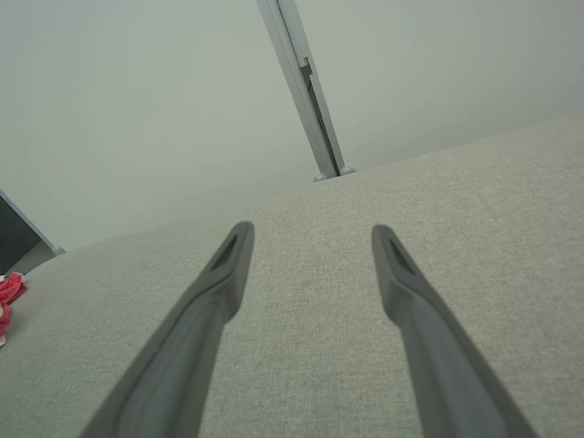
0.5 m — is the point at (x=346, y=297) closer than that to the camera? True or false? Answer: true
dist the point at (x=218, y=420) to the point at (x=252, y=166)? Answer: 0.623 m
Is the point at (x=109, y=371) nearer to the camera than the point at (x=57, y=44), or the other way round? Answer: the point at (x=109, y=371)
